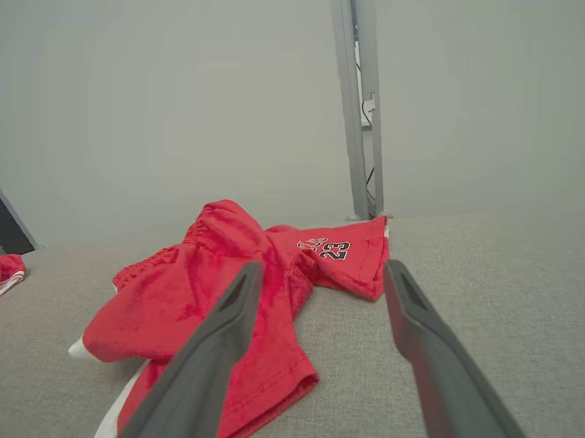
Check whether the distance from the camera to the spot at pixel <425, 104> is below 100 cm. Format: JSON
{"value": true}

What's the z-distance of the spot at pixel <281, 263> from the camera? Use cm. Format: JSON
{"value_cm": 26.9}

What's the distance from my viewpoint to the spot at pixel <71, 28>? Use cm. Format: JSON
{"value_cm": 64.6}

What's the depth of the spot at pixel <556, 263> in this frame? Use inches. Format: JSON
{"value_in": 9.8}

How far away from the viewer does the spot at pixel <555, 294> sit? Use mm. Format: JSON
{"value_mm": 213}

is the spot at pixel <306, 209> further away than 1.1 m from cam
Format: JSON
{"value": false}

